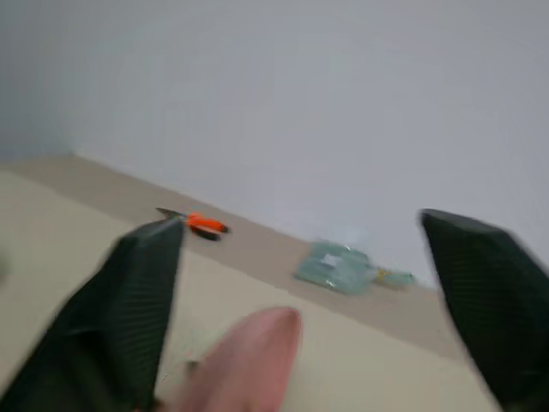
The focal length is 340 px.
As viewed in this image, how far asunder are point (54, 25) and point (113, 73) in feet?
0.625

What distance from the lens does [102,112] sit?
818mm

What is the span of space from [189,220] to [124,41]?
43.9 cm

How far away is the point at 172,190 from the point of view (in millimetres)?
811

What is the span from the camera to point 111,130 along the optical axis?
2.698 ft

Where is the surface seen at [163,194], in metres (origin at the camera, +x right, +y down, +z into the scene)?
(-0.255, -0.025, 0.811)

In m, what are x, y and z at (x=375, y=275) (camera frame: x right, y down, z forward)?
(0.182, 0.121, 0.584)

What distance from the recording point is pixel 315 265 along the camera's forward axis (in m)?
0.605

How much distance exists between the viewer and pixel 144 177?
827 mm

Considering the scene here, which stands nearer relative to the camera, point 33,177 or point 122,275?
point 122,275

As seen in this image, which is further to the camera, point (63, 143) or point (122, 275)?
point (63, 143)

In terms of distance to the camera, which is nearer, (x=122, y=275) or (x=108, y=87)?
(x=122, y=275)

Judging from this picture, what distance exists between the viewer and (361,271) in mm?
580

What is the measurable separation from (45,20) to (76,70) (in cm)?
13.6

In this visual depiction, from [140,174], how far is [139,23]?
13.30 inches

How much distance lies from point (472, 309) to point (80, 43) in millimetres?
954

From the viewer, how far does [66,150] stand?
89.2cm

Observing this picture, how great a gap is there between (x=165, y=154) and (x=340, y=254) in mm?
457

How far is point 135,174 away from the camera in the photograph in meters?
0.834

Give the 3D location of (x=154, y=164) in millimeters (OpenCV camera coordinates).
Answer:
(-275, -97, 807)

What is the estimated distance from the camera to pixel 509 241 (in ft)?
0.228
